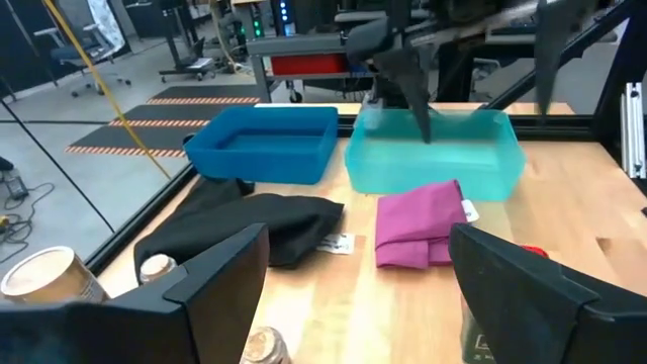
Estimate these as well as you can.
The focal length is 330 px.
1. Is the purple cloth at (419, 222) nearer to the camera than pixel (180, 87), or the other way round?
purple cloth at (419, 222)
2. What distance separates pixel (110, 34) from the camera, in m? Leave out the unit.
4.457
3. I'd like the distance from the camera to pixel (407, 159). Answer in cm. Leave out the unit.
58.9
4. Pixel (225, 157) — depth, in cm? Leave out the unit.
56.8
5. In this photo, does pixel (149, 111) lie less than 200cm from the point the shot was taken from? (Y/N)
N
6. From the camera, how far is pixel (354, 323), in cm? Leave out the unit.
34.8
